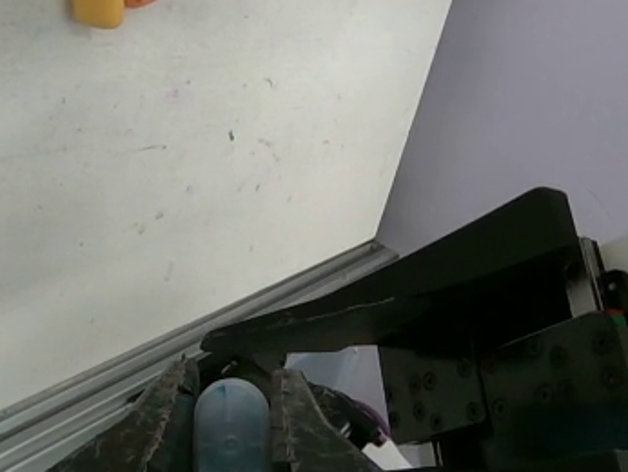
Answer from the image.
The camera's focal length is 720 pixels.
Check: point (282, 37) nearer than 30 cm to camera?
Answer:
no
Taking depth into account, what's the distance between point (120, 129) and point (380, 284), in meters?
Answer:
0.228
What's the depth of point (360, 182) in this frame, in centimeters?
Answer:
67.6
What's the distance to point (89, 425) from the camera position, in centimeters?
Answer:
50.1
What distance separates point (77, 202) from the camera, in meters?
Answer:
0.395
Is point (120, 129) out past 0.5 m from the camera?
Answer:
no
